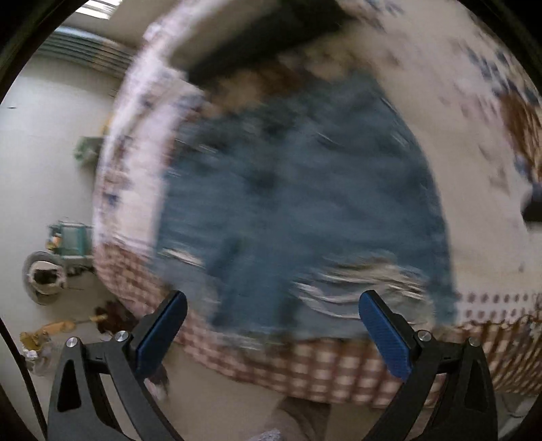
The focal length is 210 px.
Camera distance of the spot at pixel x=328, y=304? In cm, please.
22.0 centimeters.
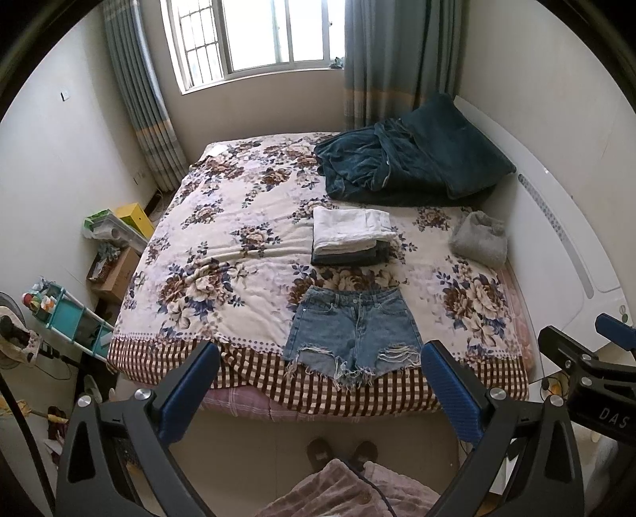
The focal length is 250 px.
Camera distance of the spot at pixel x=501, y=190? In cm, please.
99.5 centimeters.
